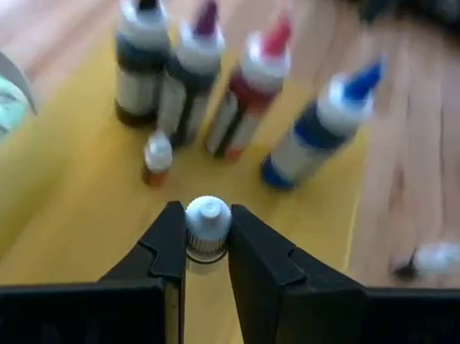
Q: To carry something from the blue-tipped bottle at [330, 120] over to the white cap at [208, 217], which direction in the camera image does the arm travel, left or right?
A: Left.
Q: Say the blue-tipped bottle at [330, 120] is blown leftward. Does it drift toward the middle or the edge of the image?
A: The middle.
